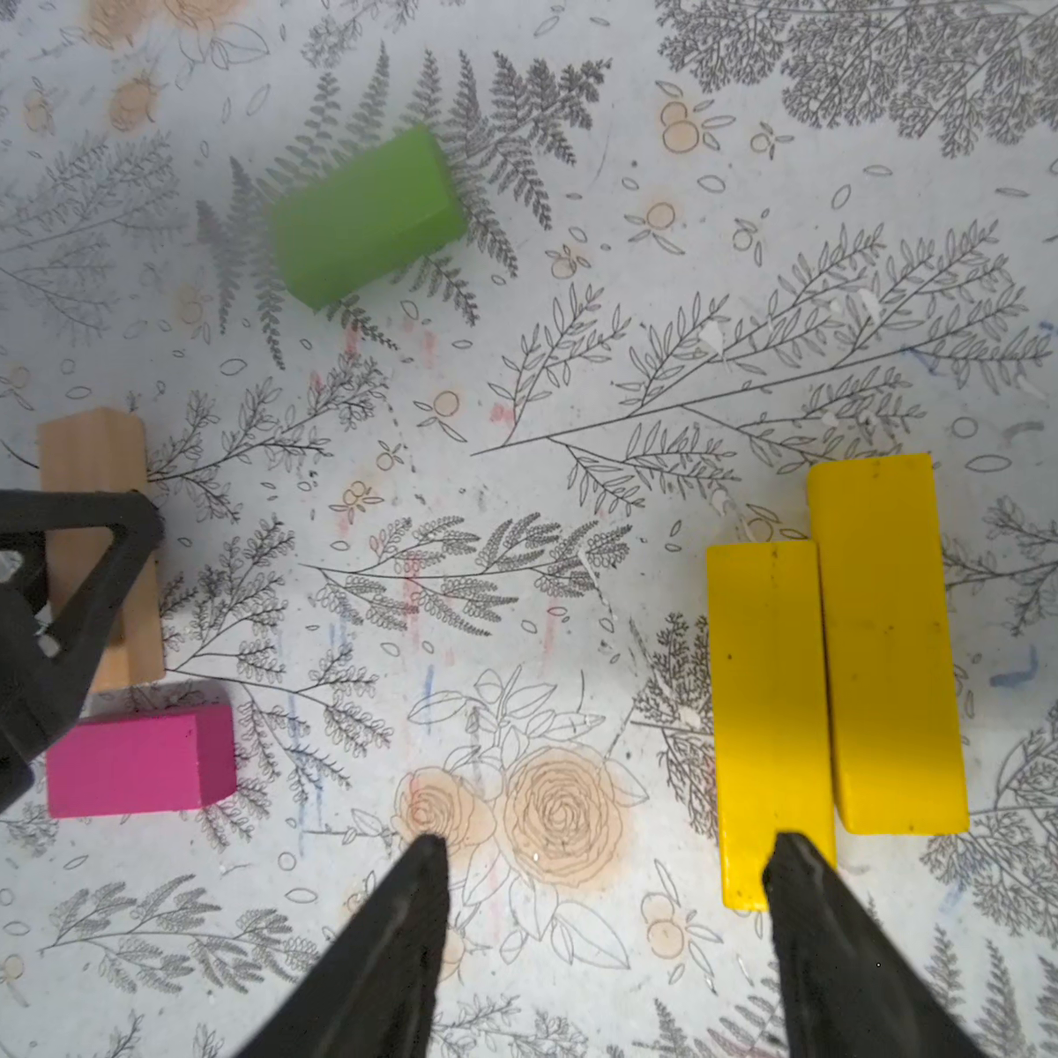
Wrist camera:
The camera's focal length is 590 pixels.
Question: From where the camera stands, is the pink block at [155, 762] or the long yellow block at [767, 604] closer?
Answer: the long yellow block

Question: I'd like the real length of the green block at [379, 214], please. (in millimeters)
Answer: 63 mm

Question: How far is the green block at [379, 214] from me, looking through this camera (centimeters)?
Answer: 18.9 cm

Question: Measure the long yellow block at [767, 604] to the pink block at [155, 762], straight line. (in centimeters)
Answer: 19.8 cm

